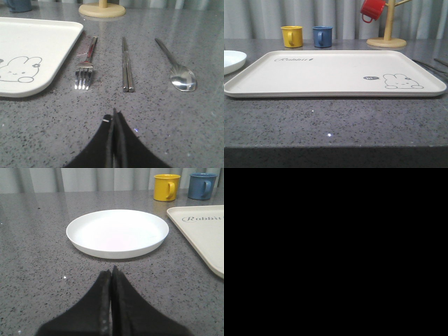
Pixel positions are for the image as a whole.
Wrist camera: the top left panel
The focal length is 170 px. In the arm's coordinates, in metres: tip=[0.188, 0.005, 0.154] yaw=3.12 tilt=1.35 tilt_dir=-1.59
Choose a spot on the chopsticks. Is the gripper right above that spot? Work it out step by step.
Chopsticks: at (126, 66)
Spot straight below the gripper: (116, 166)
Gap right in the picture ≈ 0.022 m
Gap up in the picture ≈ 0.157 m
Picture right, in the arm's axes = (cos(yaw), sin(yaw)) = (cos(3.12), sin(3.12)) = (-1.000, 0.022)
Picture up, in the arm's axes = (-sin(yaw), cos(yaw)) = (-0.022, -1.000)
Move = gap right * picture right + gap up * picture up = 0.022 * (-1.000, 0.022) + 0.157 * (-0.022, -1.000) = (-0.025, -0.157) m
New position = tip + move = (0.188, 0.005) + (-0.025, -0.157) = (0.163, -0.152) m
Length of the move = sqrt((-0.025)^2 + (-0.157)^2) = 0.159 m
Lined up (within 0.02 m)? 0.159 >= 0.02, so no
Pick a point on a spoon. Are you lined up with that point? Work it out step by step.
Spoon: at (178, 68)
Spot straight below the gripper: (116, 166)
Gap right in the picture ≈ 0.103 m
Gap up in the picture ≈ 0.157 m
Picture right, in the arm's axes = (cos(yaw), sin(yaw)) = (cos(3.12), sin(3.12)) = (-1.000, 0.022)
Picture up, in the arm's axes = (-sin(yaw), cos(yaw)) = (-0.022, -1.000)
Move = gap right * picture right + gap up * picture up = 0.103 * (-1.000, 0.022) + 0.157 * (-0.022, -1.000) = (-0.106, -0.155) m
New position = tip + move = (0.188, 0.005) + (-0.106, -0.155) = (0.082, -0.150) m
Length of the move = sqrt((-0.106)^2 + (-0.155)^2) = 0.188 m
Lined up (within 0.02 m)? 0.188 >= 0.02, so no
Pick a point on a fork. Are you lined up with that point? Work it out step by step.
Fork: at (86, 66)
Spot straight below the gripper: (116, 166)
Gap right in the picture ≈ -0.038 m
Gap up in the picture ≈ 0.132 m
Picture right, in the arm's axes = (cos(yaw), sin(yaw)) = (cos(3.12), sin(3.12)) = (-1.000, 0.022)
Picture up, in the arm's axes = (-sin(yaw), cos(yaw)) = (-0.022, -1.000)
Move = gap right * picture right + gap up * picture up = -0.038 * (-1.000, 0.022) + 0.132 * (-0.022, -1.000) = (0.035, -0.133) m
New position = tip + move = (0.188, 0.005) + (0.035, -0.133) = (0.223, -0.128) m
Length of the move = sqrt(0.035^2 + (-0.133)^2) = 0.138 m
Lined up (within 0.02 m)? 0.138 >= 0.02, so no
